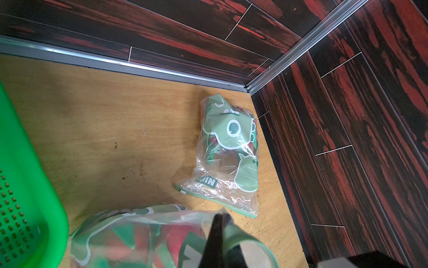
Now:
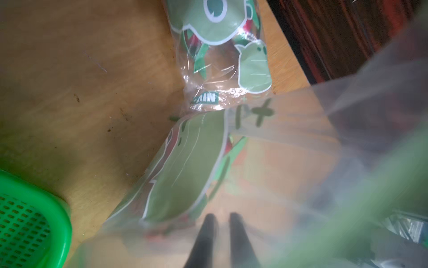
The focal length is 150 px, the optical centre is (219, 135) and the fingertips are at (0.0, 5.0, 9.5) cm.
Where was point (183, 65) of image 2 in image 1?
[200, 152]
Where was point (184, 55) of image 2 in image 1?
[204, 147]
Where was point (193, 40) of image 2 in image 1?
[214, 141]
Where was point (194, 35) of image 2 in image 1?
[216, 139]
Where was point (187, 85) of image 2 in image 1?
[197, 166]
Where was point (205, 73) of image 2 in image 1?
[213, 164]
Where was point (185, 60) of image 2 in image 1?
[204, 150]
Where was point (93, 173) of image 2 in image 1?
[88, 211]
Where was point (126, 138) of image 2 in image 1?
[133, 190]
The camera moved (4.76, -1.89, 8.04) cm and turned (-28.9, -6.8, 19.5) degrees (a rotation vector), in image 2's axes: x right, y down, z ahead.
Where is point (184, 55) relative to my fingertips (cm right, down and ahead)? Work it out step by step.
Same point in image 1: (204, 147)
Lens distortion: small
Without the rotation = (204, 147) rotated by (28.9, 6.8, -19.5) degrees = (213, 71)
Shift in x = 213 - 184 = 29 px
Pixels from centre = 213 - 219 = -6 px
Depth = (focal length · move right - pixels from centre · move ahead) / shift = (150 · 4.76 - (-6) · 8.04) / 29 = (714 - (-48.24)) / 29 = 762.24 / 29 = 26.3 cm
Right of the camera ≈ -6.1 cm
Down from the camera ≈ -13.1 cm
Offset = (right, down, depth) - fingertips = (-6.1, -13.1, 26.3) - (0.0, 5.0, 9.5) = (-6.1, -18.1, 16.8) cm
Between the fingers? no
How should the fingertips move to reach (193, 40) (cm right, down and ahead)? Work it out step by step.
Same point in image 1: (214, 141)
Lens distortion: small
Without the rotation = (214, 141) rotated by (28.9, 6.8, -19.5) degrees = (221, 60)
Shift in x = 221 - 193 = 28 px
Pixels from centre = 221 - 219 = 2 px
Depth = (focal length · move right - pixels from centre · move ahead) / shift = (150 · 4.76 - 2 · 8.04) / 28 = (714 - 16.08) / 28 = 697.92 / 28 = 24.9 cm
Right of the camera ≈ -4.3 cm
Down from the camera ≈ -14.8 cm
Offset = (right, down, depth) - fingertips = (-4.3, -14.8, 24.9) - (0.0, 5.0, 9.5) = (-4.3, -19.8, 15.4) cm
Between the fingers? no
